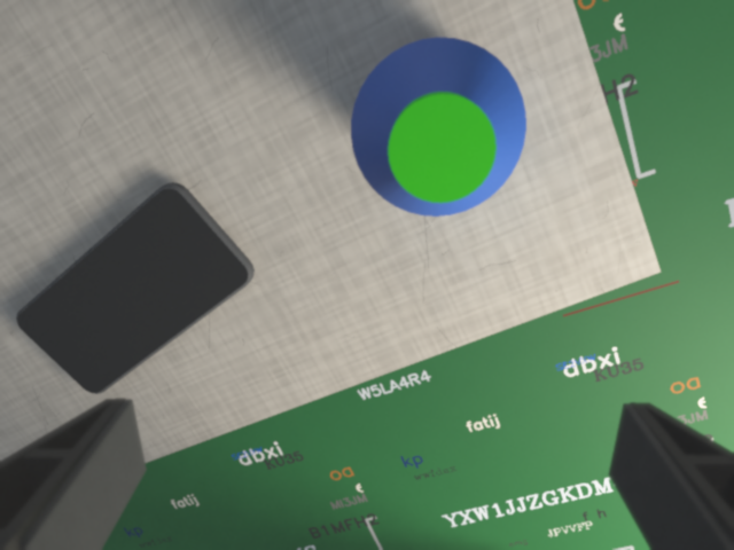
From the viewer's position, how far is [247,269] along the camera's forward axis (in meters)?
0.308

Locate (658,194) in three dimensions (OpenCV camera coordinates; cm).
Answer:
(15.3, -4.2, 28.0)

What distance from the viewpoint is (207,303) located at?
31.9 cm

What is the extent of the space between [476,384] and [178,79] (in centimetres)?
24.4

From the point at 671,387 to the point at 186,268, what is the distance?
0.297 m

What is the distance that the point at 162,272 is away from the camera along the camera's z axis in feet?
1.029

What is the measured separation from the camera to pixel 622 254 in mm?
294

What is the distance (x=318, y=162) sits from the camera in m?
0.290

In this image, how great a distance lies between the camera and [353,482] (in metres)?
0.371

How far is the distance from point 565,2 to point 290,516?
1.194 ft

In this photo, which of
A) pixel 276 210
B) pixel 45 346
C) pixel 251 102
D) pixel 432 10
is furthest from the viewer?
pixel 45 346

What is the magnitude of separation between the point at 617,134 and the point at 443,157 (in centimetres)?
16.5

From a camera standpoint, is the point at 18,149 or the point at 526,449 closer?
the point at 18,149

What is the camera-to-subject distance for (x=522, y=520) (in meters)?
0.370

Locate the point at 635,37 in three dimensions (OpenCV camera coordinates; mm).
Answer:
(128, -113, 254)

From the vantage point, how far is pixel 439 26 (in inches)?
10.23

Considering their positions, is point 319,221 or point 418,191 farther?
point 319,221
